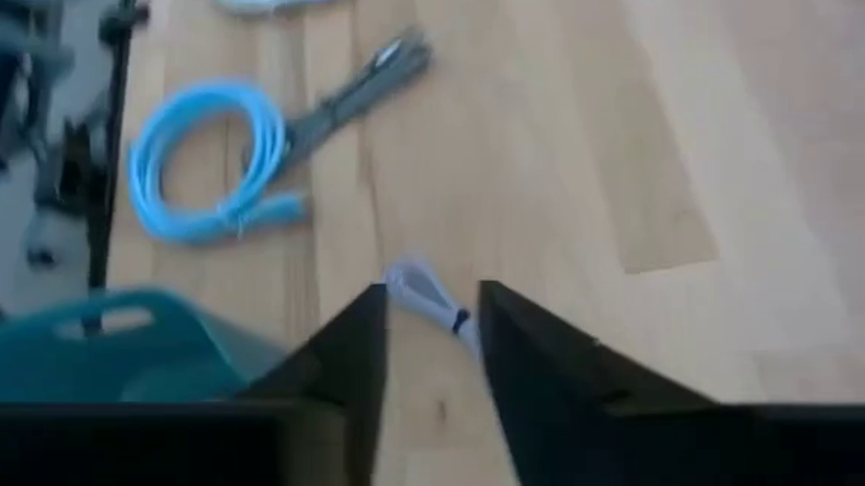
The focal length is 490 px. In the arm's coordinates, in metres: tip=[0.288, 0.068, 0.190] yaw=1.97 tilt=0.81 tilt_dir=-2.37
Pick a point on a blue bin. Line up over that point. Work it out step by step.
Blue bin: at (24, 359)
Where the gripper would land: (525, 369)
Error right in the picture ≈ -0.261 m
Error up in the picture ≈ 0.003 m
Picture right, in the arm's axes = (cos(yaw), sin(yaw)) = (cos(1.97), sin(1.97)) = (-0.389, 0.921)
Picture up, in the arm's axes = (-sin(yaw), cos(yaw)) = (-0.921, -0.389)
Move = error right · picture right + error up · picture up = -0.261 · (-0.389, 0.921) + 0.003 · (-0.921, -0.389) = (0.099, -0.242) m
Target = tip + move = (0.288, 0.068) + (0.099, -0.242) = (0.387, -0.174) m
Distance to move = √(0.099² + (-0.242)²) = 0.261 m
Already lined up (within 0.02 m)? 0.261 ≥ 0.02, so no
